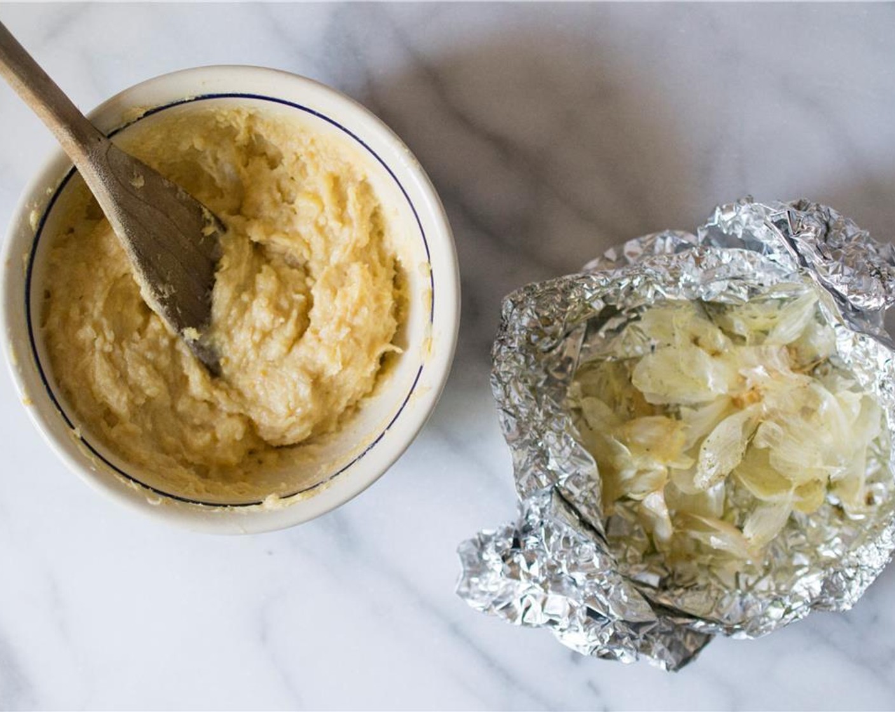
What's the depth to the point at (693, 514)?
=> 520 millimeters
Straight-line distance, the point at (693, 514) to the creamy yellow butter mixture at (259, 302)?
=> 169 millimeters
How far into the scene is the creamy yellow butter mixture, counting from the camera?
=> 484 millimeters
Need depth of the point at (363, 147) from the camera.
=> 476 millimeters
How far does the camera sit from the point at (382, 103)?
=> 527 millimeters
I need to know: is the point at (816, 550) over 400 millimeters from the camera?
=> yes
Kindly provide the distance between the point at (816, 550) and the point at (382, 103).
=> 220 millimeters
